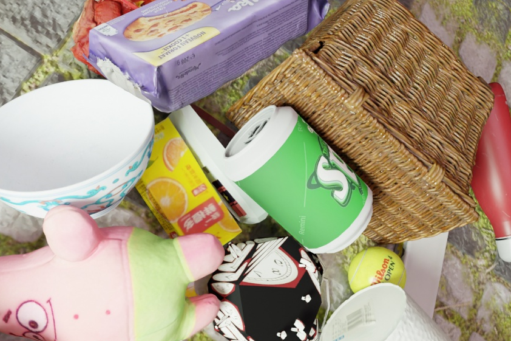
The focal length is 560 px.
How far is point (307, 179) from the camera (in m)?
0.49
